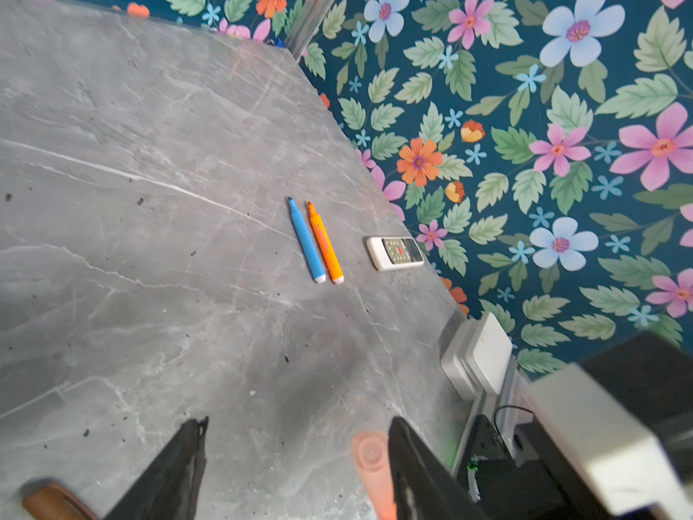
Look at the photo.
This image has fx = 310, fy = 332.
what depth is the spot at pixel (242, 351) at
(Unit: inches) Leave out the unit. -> 11
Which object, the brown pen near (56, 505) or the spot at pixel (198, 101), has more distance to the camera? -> spot at pixel (198, 101)
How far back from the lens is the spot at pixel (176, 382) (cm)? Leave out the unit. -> 24
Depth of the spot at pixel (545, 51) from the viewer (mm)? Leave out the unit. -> 517
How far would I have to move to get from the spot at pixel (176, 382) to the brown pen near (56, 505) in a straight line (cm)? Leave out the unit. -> 10
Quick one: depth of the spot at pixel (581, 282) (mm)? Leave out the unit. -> 593
